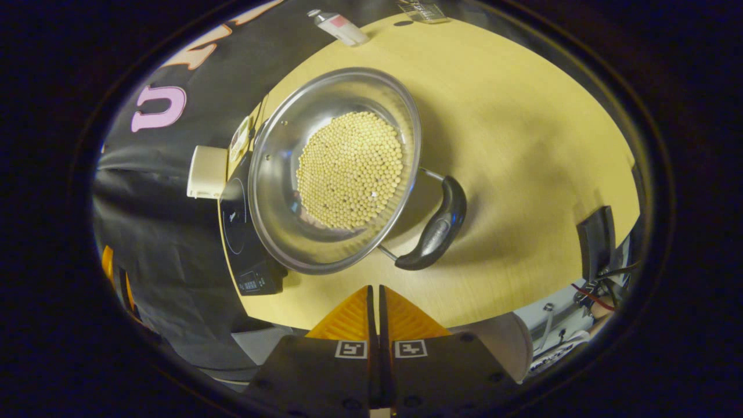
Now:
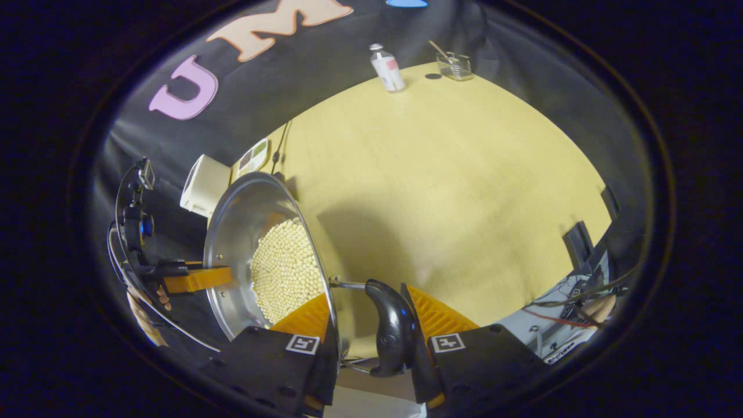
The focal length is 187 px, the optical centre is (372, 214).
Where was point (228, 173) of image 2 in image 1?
[225, 155]
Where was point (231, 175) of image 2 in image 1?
[228, 155]
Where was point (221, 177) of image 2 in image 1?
[218, 161]
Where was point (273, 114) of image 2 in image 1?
[250, 93]
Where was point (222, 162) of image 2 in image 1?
[217, 146]
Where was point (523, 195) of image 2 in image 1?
[508, 155]
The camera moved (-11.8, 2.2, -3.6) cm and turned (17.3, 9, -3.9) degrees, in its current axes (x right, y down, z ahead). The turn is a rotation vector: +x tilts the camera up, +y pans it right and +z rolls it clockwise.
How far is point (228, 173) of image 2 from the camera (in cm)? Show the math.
In image 1: (225, 155)
Lens distortion: too large to triangulate
Depth: about 57.0 cm
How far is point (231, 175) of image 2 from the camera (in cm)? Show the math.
In image 1: (228, 155)
Lens distortion: too large to triangulate
Depth: about 58.6 cm
